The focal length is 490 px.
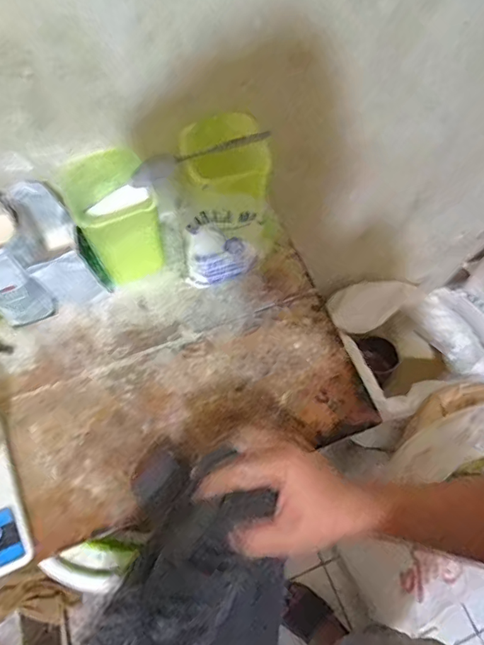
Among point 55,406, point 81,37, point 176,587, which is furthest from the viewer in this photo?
point 55,406

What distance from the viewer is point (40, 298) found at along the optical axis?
1.979 ft

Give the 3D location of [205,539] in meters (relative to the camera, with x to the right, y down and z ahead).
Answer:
(-0.032, 0.188, 0.425)

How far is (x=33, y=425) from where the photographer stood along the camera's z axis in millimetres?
593

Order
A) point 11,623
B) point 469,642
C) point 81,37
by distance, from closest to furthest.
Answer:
point 81,37, point 11,623, point 469,642

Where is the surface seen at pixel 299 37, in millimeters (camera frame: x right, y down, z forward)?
(65, -325, 559)

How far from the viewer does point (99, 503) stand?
0.56 metres

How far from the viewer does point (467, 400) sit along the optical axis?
1031 millimetres

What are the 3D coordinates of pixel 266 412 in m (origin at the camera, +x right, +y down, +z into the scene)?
(0.031, 0.112, 0.605)

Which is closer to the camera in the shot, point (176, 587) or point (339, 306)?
point (176, 587)

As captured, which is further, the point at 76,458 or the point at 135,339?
the point at 135,339

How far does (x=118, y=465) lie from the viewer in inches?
22.58

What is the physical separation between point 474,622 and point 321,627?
1.285 feet

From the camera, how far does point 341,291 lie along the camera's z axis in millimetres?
1122

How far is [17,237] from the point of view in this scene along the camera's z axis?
532 mm

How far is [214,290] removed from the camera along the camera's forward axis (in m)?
0.68

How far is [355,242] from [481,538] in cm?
72.0

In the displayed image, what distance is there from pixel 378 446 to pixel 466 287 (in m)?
0.58

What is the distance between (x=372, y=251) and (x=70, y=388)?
2.302 feet

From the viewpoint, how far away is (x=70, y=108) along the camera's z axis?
51.1cm

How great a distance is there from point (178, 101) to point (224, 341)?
0.968ft

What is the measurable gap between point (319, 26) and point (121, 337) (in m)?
0.44

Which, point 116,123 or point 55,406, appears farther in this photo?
point 55,406
